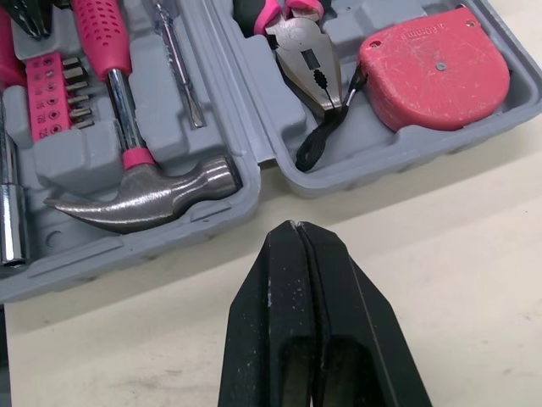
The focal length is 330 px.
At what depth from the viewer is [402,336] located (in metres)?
0.060

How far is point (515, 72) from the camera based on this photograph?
0.145m

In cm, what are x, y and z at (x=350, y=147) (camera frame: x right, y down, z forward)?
(3.4, -2.6, 14.7)

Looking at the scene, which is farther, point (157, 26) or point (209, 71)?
point (157, 26)

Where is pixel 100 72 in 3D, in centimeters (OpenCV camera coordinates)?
(-8.1, -6.3, 15.6)

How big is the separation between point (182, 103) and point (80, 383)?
0.119 m

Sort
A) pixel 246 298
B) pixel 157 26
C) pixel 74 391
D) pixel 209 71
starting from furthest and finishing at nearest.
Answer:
pixel 157 26 → pixel 209 71 → pixel 74 391 → pixel 246 298

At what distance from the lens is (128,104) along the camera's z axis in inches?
5.92

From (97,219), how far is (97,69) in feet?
0.251

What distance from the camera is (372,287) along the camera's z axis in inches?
2.76

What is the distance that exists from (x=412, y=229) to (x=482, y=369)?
2.17 inches

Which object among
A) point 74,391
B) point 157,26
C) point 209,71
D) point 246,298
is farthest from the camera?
point 157,26

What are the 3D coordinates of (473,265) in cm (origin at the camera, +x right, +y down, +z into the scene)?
(8.0, 2.4, 13.1)

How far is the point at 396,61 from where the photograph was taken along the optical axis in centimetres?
14.4

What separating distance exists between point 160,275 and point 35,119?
0.299ft

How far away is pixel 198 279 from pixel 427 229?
0.313ft

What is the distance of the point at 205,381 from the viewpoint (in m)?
0.122

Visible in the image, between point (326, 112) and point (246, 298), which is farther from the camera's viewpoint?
point (326, 112)

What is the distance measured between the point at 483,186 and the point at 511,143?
0.026m

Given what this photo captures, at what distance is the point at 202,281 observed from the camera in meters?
0.133

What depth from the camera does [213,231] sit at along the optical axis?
13.0 cm

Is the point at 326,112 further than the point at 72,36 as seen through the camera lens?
No

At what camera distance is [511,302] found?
126mm
